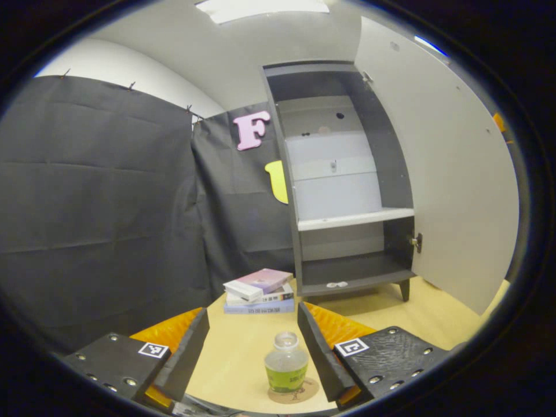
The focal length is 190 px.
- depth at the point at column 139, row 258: 70.8 centimeters
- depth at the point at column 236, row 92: 262.1 centimeters
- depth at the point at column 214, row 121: 139.7 centimeters
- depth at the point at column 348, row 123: 75.3 centimeters
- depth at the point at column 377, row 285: 45.0 centimeters
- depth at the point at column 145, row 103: 86.7 centimeters
